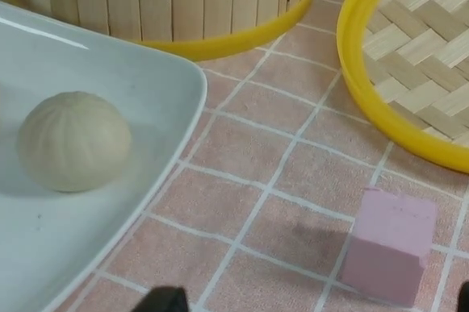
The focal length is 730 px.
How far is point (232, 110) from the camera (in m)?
0.42
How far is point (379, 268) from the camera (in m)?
0.32
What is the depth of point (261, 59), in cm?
46.8
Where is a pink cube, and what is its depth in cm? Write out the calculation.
Location: (393, 229)
Edges: (375, 297), (402, 195)
Apparent size = √((402 − 375)² + (297 − 195)²) = 106 px
Actual size ≈ 4.8 cm
Depth = focal length × actual size ÷ apparent size = 730 × 4.8 ÷ 106 = 33.1 cm
